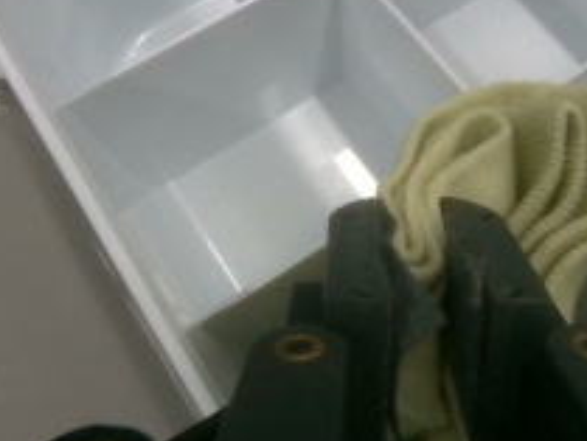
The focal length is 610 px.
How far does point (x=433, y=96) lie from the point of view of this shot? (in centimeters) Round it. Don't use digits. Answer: fifteen centimetres
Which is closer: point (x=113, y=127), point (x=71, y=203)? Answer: point (x=113, y=127)
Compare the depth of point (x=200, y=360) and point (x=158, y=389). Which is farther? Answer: point (x=158, y=389)
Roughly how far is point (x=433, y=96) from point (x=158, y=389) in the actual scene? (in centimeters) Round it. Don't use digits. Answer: eleven centimetres
